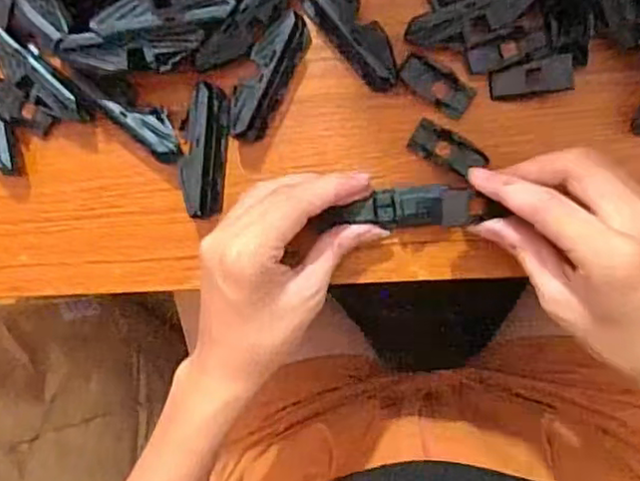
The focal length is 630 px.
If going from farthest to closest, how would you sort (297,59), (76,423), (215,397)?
1. (76,423)
2. (297,59)
3. (215,397)

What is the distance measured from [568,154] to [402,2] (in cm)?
11.9

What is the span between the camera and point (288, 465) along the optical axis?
45.7 centimetres

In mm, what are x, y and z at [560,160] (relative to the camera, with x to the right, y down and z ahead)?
(110, -37, 286)

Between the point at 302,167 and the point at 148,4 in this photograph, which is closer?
the point at 148,4

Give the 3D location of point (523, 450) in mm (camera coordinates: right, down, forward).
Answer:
(141, 145, 435)

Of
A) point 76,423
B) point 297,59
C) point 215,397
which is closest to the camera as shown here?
point 215,397

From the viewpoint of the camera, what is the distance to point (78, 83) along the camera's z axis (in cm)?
34.2

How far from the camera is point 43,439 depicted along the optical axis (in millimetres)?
764

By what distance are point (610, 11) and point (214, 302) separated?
0.779 ft

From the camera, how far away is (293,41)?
0.341 m

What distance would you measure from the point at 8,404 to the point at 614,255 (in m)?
0.683

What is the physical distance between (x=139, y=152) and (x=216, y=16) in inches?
3.50

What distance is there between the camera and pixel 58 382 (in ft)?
2.533

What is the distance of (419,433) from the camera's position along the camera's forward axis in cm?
44.8

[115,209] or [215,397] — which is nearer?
[215,397]

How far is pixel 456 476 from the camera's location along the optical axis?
41.7 cm

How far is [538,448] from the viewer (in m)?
0.438

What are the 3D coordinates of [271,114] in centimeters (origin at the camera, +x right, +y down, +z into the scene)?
(-2.7, -7.0, 34.7)

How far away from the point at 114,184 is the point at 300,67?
0.125 m

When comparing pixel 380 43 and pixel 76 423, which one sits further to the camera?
pixel 76 423

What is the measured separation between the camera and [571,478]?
42.1cm

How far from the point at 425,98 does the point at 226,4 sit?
0.112 m
